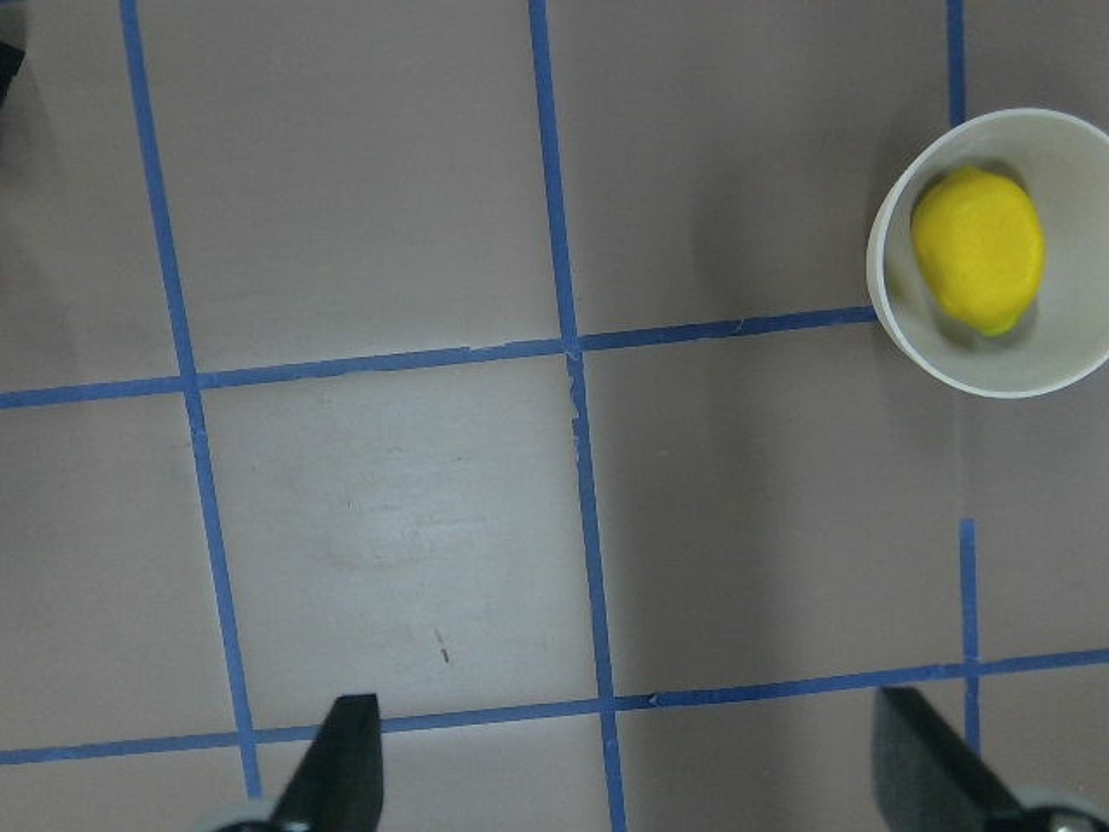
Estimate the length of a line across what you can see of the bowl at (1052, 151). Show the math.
True size ~ 14.7 cm
Edge pixels: (987, 115), (987, 396)
Apparent size = 396 - 115 = 281 px
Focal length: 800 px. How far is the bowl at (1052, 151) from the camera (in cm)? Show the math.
Distance = focal length * true size / apparent size = 800 * 14.7 / 281 = 41.9 cm
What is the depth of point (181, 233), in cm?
48.4
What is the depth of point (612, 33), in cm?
46.8
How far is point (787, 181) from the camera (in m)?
0.481
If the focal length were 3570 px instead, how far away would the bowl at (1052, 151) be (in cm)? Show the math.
Distance = focal length * true size / apparent size = 3570 * 14.7 / 281 = 186.8 cm
